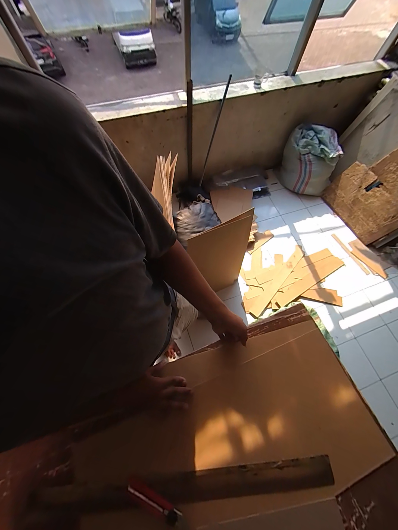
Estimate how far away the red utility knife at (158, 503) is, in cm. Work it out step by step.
Edge pixels: (128, 483), (179, 521)
Real size parallel to the image plane ≈ 14.6 cm
Apparent size = √((179 − 128)² + (521 − 483)²) = 64 px
Focal length ≈ 190 px
Depth = focal length × real size / apparent size = 190 × 14.6 / 64 = 43.3 cm
